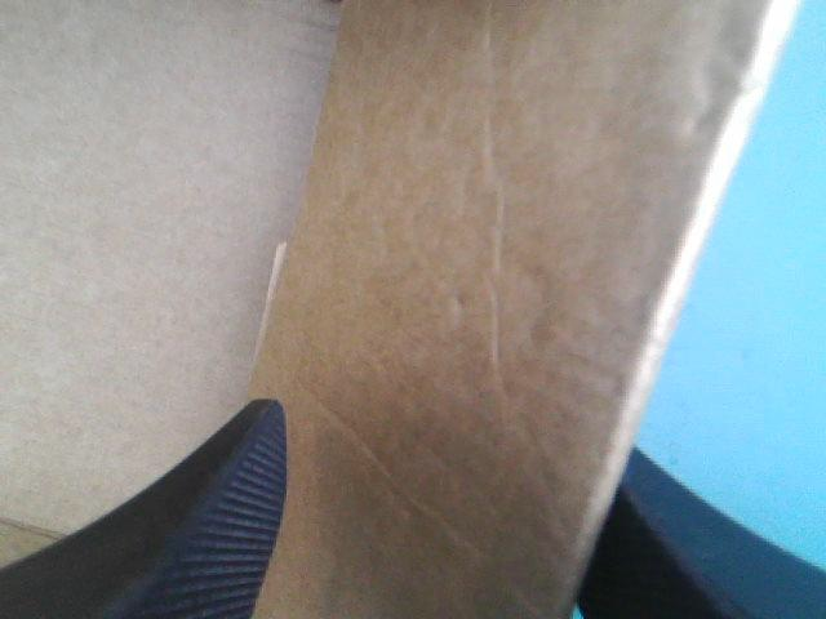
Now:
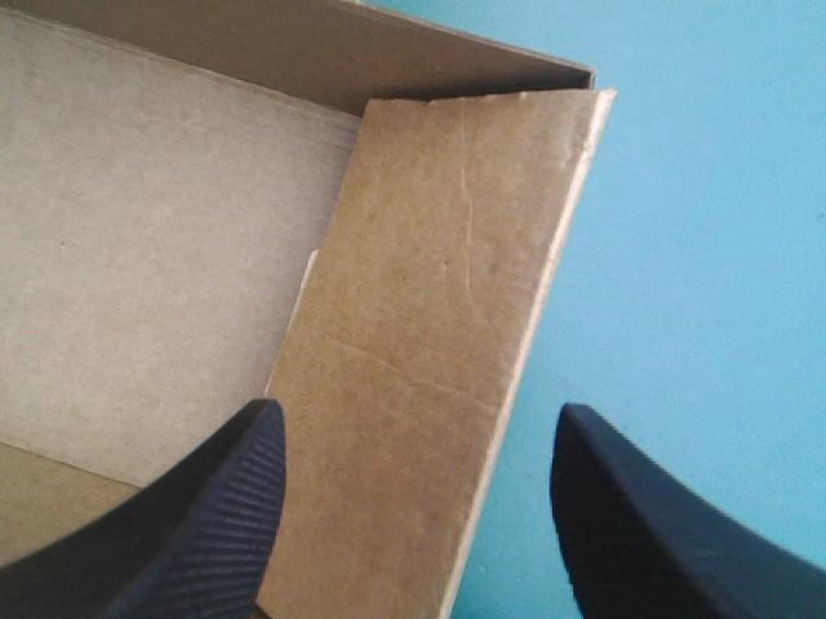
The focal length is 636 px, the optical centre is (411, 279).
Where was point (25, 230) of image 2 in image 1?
out of view
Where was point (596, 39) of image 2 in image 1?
out of view
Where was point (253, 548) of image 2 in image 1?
on the gripper
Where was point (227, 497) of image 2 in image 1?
on the gripper
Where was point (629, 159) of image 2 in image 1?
out of view
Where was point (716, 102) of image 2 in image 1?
out of view
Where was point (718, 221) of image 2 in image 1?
out of view
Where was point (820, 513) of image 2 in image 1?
out of view
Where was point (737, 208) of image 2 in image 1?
out of view
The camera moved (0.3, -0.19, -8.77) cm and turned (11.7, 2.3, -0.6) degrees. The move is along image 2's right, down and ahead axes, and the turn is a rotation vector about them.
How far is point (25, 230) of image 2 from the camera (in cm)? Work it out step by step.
Same point in image 1: out of view, so can't triangulate
Depth by eye ≈ 27.8 cm
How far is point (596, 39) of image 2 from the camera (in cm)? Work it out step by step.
Same point in image 1: out of view, so can't triangulate
Depth by eye ≈ 27.8 cm
